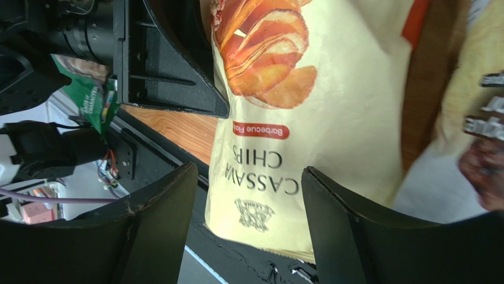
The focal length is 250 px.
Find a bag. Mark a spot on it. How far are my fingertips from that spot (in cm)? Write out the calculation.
Where the fingertips would meet: at (247, 170), depth ~ 14.9 cm
Bag: at (312, 54), depth ~ 13.3 cm
Ahead = object depth - fingertip depth = 13.3 - 14.9 = -1.6 cm
Right of the fingertips ~ 3.4 cm
Down from the fingertips ~ -6.2 cm
Total distance = sqrt(ahead**2 + right**2 + down**2) = sqrt((-1.6)**2 + 3.4**2 + (-6.2)**2) = 7.2 cm
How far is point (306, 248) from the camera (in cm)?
15.5
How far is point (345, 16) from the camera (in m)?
0.124
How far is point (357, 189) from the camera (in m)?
0.141
